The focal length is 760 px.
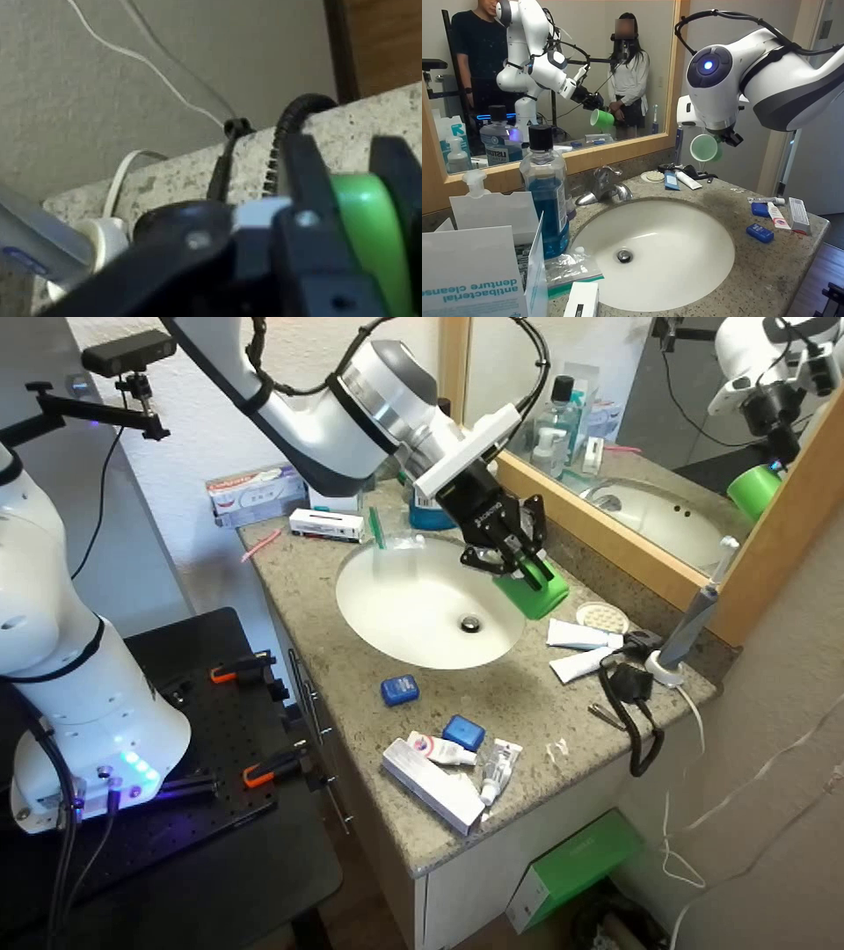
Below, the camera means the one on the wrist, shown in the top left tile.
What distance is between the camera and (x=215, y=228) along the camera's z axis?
12.6 cm

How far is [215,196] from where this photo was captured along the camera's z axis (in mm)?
436

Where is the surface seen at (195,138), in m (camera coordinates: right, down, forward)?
(-0.016, -0.021, 0.790)

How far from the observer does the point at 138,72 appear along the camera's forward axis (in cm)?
71.9

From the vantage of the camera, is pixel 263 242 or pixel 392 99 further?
pixel 392 99

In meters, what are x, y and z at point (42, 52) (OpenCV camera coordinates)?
(-0.132, -0.083, 0.586)

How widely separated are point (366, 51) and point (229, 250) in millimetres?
1536

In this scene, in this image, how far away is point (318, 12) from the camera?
1527mm

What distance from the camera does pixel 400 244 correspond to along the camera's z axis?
14.3 centimetres

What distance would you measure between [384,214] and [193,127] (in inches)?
26.05

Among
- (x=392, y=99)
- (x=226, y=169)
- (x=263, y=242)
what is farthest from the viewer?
(x=226, y=169)

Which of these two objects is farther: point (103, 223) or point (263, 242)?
point (103, 223)

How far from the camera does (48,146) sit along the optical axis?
0.56m

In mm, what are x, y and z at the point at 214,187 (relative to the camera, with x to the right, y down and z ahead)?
(2, 16, 441)

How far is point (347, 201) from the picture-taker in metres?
0.14

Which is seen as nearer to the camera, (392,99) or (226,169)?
(392,99)

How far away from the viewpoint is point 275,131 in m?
0.45

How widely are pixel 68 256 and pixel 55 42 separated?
0.801 ft

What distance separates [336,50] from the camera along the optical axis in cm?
156.5

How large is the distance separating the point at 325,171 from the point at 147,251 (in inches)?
1.82

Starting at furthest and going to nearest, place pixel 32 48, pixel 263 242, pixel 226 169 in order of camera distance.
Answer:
pixel 32 48
pixel 226 169
pixel 263 242

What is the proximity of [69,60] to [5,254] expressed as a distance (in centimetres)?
25.8
